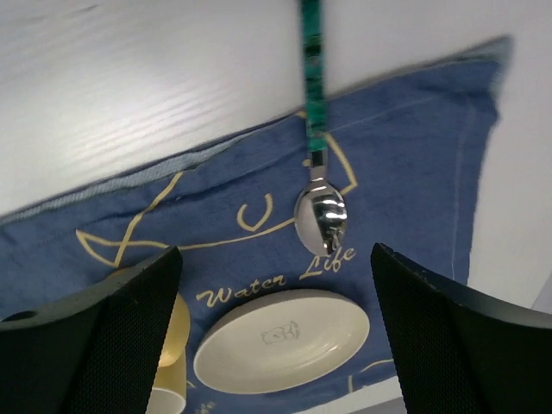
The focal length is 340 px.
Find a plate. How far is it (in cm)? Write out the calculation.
Pixel: (284, 341)
Opposite edges: (194, 370), (365, 313)
Span in the image = sqrt((365 - 194)**2 + (370 - 313)**2) = 180 px
Actual span ~ 19.3 cm
Distance from the camera = focal length * actual span / span in the image = 340 * 19.3 / 180 = 36.5 cm
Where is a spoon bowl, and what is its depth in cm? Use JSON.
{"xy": [321, 218], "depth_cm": 26.0}
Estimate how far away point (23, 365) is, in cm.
5.7
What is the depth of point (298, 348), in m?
0.424
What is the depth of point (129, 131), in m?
0.203
